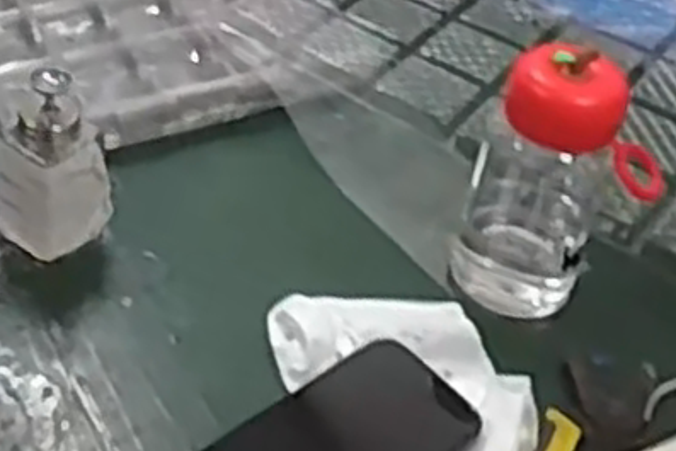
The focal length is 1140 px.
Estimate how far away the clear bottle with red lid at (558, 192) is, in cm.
69.2
